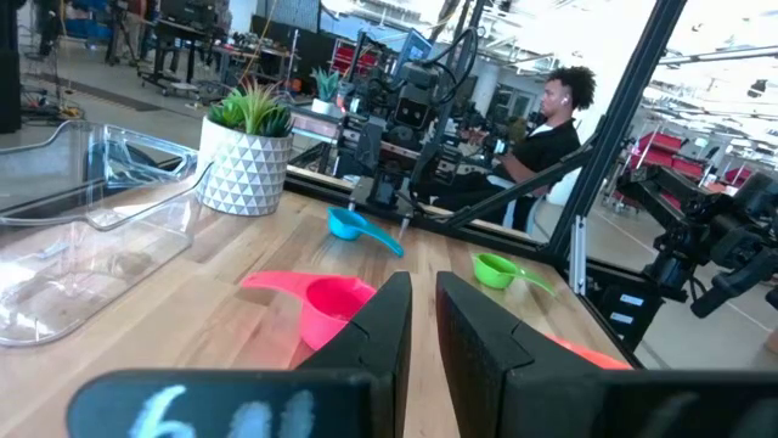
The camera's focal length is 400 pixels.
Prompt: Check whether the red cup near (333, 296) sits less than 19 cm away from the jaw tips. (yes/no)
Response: no

